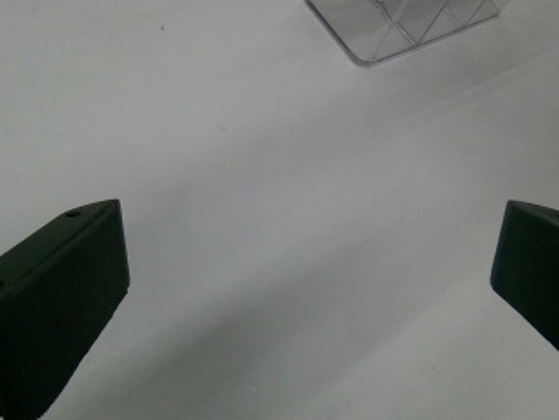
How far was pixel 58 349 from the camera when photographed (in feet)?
0.215

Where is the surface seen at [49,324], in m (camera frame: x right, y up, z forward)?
(-0.038, -0.019, 0.063)

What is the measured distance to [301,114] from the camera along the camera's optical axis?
0.594ft

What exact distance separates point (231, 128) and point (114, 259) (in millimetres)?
102

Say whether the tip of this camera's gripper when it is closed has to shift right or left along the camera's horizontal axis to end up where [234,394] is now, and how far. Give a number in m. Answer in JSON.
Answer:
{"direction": "left", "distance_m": 0.026}

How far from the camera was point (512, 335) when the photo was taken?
0.519 feet

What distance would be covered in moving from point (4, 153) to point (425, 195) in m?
0.178

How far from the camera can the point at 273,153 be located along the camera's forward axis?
0.170 meters

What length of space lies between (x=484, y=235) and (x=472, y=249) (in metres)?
0.011

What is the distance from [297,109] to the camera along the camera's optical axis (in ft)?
0.597

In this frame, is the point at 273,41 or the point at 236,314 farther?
the point at 273,41

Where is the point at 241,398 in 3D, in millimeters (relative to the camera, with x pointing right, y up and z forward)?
(-13, -64, 129)

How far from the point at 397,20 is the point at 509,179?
0.110 m

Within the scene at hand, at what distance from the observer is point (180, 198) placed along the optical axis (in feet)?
0.501

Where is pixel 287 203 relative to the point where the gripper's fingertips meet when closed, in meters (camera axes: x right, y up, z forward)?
(-0.008, 0.010, 0.048)

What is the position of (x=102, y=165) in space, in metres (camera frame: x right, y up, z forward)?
(-0.071, 0.018, 0.152)

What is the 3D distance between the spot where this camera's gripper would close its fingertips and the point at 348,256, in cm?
4.9

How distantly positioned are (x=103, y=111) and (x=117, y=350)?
97 mm

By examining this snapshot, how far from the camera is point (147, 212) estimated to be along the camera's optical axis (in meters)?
0.148

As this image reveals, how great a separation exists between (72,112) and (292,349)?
130 mm

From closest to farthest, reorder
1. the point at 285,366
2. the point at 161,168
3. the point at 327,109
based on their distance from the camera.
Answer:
the point at 285,366, the point at 161,168, the point at 327,109

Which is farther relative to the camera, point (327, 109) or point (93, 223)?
point (327, 109)

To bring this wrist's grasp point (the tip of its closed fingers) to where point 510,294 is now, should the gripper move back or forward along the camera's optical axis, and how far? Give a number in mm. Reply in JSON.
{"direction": "back", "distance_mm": 25}

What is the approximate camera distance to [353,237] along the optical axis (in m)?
0.161

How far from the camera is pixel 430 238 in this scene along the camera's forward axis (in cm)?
16.9

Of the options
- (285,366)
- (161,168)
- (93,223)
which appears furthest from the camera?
(161,168)

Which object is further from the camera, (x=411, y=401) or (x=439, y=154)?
(x=439, y=154)
